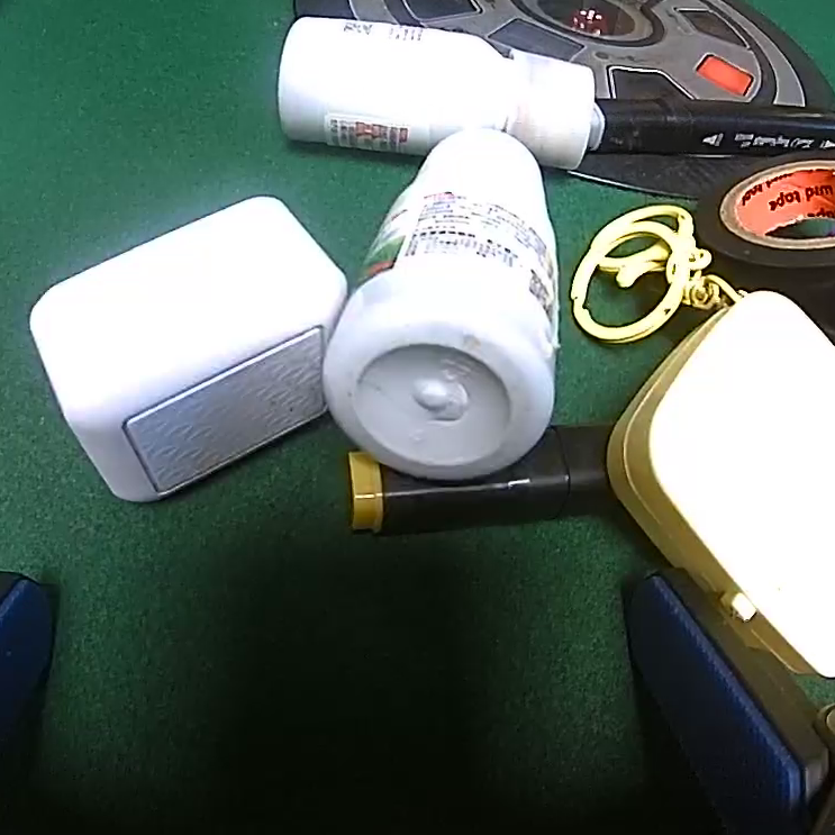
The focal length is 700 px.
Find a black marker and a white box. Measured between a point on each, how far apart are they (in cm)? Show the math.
Black marker: at (745, 134), depth ≈ 17.8 cm
White box: at (189, 347), depth ≈ 9.7 cm
Gap across the image ≈ 16.3 cm
Depth gap = 17.8 − 9.7 = 8.1 cm
Straight-line distance = √(gap across the image² + depth gap²) = √(16.3² + 8.1²) = 18.2 cm
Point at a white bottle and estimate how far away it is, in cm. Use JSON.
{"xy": [453, 336], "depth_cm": 9.0}
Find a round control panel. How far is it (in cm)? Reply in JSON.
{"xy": [554, 10], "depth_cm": 23.3}
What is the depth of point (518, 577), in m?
0.114
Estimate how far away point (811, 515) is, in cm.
8.7
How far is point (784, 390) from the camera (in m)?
0.092
